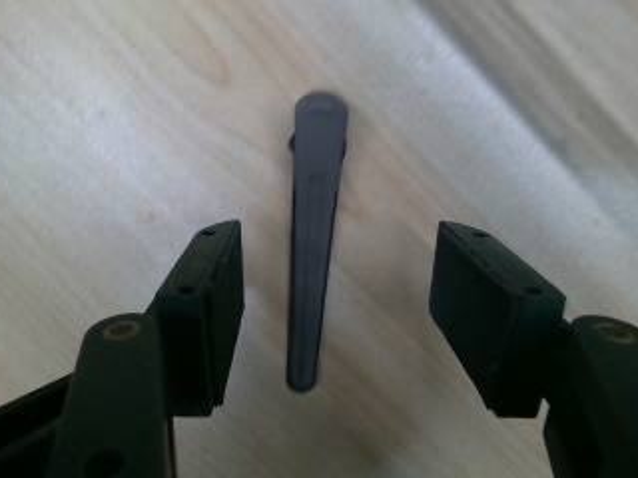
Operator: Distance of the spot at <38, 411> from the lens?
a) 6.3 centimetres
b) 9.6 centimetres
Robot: a)
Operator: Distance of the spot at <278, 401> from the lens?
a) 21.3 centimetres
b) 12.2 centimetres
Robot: b)
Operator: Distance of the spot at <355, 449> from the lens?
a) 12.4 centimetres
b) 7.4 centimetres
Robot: a)
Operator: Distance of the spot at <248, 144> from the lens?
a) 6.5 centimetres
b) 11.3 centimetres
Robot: b)
